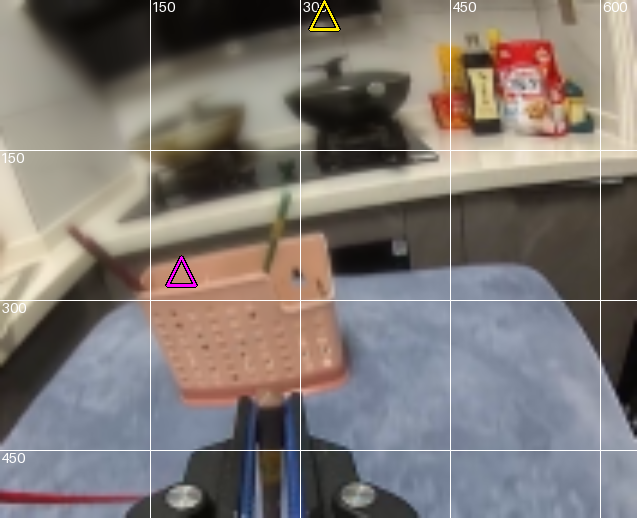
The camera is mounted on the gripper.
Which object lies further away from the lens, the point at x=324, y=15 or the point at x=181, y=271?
the point at x=324, y=15
